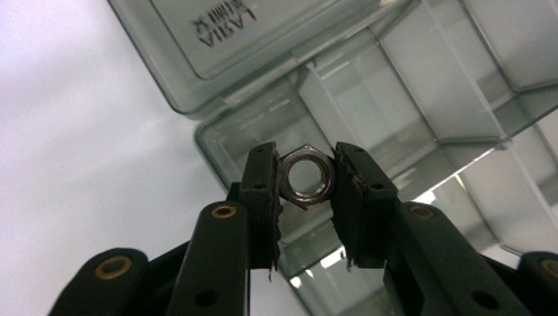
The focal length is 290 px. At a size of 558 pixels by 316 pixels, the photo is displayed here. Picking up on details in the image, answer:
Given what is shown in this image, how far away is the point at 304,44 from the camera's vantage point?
4.33 inches

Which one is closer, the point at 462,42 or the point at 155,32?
the point at 155,32

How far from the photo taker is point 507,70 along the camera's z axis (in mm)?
143

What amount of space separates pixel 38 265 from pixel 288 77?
0.150 meters

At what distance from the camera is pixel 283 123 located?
13.8 cm

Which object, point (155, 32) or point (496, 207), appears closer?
point (155, 32)

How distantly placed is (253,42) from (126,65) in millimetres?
64

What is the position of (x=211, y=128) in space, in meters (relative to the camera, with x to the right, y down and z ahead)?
(-0.032, -0.014, 0.135)

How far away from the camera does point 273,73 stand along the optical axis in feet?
0.341

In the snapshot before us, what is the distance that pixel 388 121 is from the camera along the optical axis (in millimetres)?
142

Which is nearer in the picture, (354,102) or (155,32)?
(155,32)

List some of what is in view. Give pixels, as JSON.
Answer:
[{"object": "steel nut", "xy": [303, 175]}]

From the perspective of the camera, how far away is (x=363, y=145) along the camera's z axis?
0.142 meters

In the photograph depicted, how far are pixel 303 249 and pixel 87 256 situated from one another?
10.4cm

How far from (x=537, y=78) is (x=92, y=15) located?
215 mm

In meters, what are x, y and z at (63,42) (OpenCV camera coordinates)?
(-0.101, -0.054, 0.133)

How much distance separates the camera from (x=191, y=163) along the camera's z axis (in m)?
0.138

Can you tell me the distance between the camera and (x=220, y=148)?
0.447 feet
